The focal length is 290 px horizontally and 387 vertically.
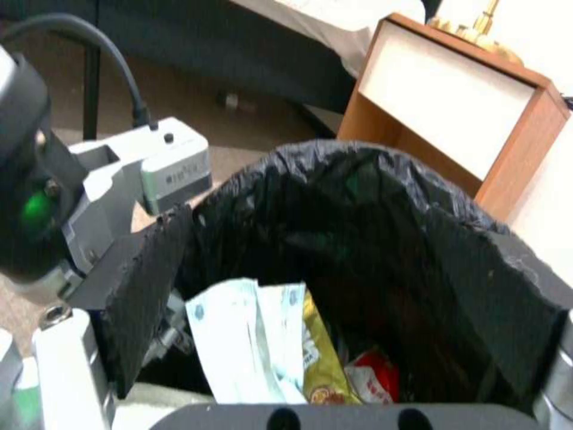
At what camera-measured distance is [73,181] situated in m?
0.129

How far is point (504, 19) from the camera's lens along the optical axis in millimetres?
871

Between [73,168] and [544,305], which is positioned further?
[73,168]

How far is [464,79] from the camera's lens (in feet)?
1.956

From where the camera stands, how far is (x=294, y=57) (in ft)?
2.601

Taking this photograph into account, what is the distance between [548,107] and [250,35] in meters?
0.635

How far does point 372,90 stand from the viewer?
0.767 m

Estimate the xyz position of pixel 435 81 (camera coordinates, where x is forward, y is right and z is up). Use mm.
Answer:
(642, 330, 224)

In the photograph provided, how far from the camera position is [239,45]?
0.695m

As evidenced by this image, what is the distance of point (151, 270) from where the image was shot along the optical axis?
0.290ft

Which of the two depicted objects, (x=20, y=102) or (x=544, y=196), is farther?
(x=544, y=196)

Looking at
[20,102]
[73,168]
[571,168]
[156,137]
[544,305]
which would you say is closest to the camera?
[544,305]

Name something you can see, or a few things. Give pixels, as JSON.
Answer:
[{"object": "gold wrapper", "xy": [316, 358]}, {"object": "red packet", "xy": [376, 377]}]

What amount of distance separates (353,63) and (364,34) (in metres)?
0.097

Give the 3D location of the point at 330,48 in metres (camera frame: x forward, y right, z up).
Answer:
(0.807, 0.121, 0.350)

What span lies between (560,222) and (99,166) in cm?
105.3

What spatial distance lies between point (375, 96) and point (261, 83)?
303 mm

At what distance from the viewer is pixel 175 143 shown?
168mm
